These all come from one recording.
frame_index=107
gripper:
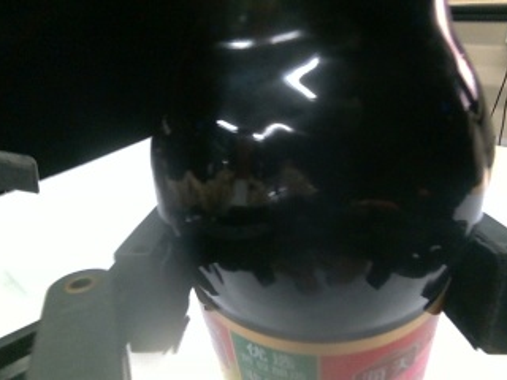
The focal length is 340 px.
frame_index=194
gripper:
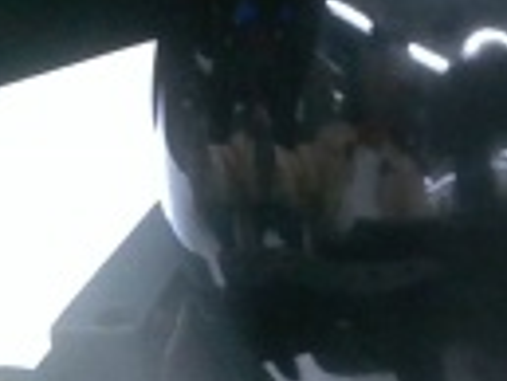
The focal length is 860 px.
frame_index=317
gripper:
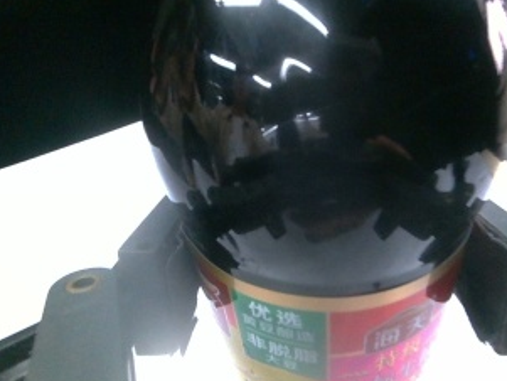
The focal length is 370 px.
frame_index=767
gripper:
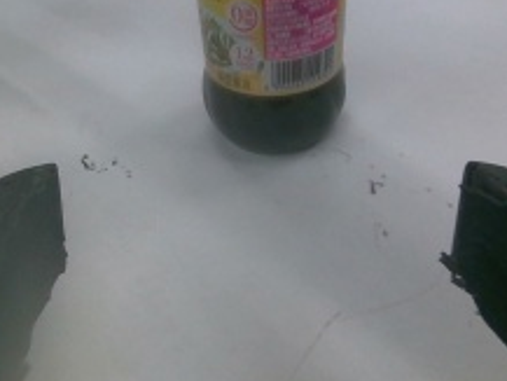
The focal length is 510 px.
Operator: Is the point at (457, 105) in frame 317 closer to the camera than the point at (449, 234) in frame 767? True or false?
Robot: True
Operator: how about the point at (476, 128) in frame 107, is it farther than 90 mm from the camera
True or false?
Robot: False
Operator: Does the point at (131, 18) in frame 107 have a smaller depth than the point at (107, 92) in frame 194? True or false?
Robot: False
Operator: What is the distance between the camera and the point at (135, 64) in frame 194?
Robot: Roughly 489 mm
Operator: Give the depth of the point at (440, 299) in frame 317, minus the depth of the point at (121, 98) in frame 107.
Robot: -489 mm
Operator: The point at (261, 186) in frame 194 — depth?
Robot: Roughly 58 mm
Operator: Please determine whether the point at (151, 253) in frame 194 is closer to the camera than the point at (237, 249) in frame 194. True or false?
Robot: False
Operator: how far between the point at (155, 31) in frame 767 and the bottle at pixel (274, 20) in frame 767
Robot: Roughly 165 mm
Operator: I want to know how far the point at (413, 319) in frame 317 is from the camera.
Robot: Roughly 66 mm
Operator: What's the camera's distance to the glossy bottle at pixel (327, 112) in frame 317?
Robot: Roughly 44 mm
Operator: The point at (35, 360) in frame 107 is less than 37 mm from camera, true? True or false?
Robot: False
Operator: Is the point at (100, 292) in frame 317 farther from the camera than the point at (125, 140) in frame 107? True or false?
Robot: False
